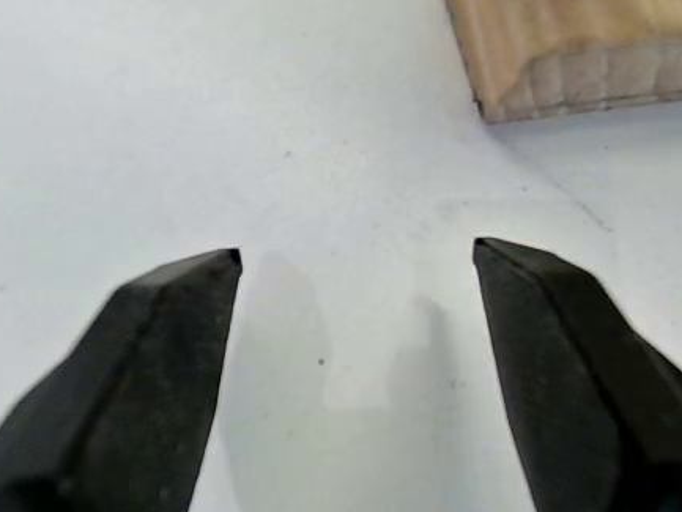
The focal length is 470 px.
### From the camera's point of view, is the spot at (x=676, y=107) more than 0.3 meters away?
no

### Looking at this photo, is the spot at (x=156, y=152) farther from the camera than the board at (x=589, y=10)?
yes

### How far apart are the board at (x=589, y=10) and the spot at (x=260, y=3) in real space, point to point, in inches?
3.5 inches

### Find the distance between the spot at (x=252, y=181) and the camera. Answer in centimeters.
12.6 centimeters

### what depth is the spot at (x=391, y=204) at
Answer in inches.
5.0 inches

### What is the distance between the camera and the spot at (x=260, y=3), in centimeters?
14.0 centimeters

